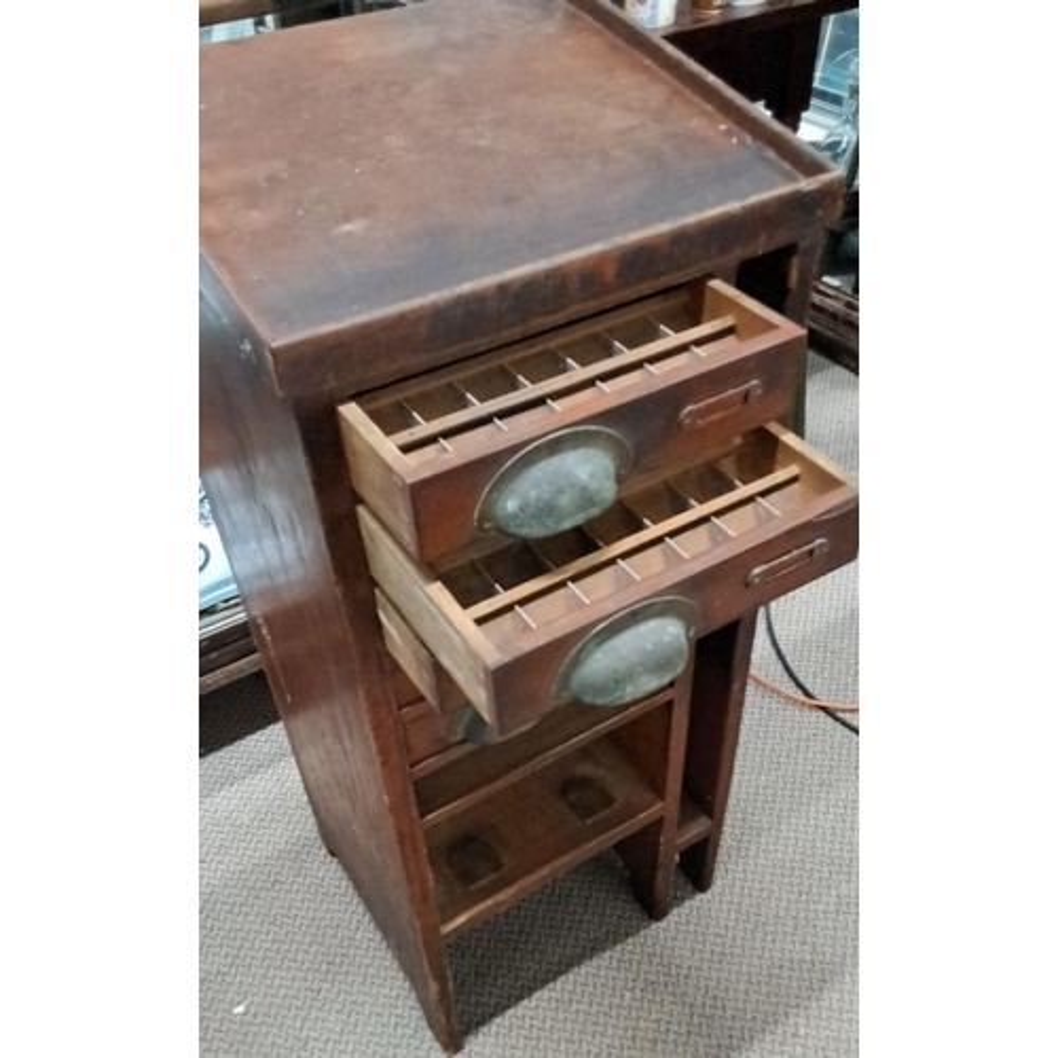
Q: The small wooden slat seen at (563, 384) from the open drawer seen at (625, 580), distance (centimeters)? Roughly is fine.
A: Approximately 16 centimeters.
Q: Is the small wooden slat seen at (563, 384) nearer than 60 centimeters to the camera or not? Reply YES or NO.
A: NO.
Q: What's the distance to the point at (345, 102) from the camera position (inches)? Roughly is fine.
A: Approximately 53 inches.
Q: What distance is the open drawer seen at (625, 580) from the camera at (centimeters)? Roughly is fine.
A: Approximately 122 centimeters.
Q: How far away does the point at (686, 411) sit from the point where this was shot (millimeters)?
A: Approximately 1217 millimeters.
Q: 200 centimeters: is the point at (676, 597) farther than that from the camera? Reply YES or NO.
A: NO.
